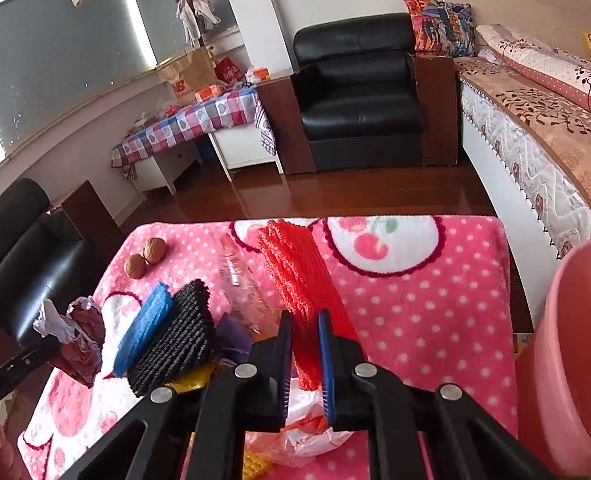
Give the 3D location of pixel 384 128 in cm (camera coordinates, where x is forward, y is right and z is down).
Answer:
(111.0, 38.9, -50.2)

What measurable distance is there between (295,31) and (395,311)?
6.379 feet

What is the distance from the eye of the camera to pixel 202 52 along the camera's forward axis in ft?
4.926

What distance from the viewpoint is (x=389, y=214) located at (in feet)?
3.467

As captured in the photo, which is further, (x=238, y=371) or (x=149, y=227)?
(x=149, y=227)

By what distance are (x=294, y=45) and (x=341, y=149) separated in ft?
2.807

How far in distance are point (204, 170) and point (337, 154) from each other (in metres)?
1.167

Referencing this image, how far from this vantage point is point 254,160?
5.045 feet

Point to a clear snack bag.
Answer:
[242,286]

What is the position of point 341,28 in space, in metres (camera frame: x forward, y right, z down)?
(1.275, 0.260, -1.272)

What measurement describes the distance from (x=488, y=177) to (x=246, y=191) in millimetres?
1209

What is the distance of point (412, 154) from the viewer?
1171 millimetres

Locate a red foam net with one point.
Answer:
[300, 277]

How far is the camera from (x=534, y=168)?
0.432m

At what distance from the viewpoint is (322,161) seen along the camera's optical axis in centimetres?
133.9

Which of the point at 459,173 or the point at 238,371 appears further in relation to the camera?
the point at 459,173

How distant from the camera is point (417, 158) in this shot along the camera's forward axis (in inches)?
46.28

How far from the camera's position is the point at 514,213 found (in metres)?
0.581
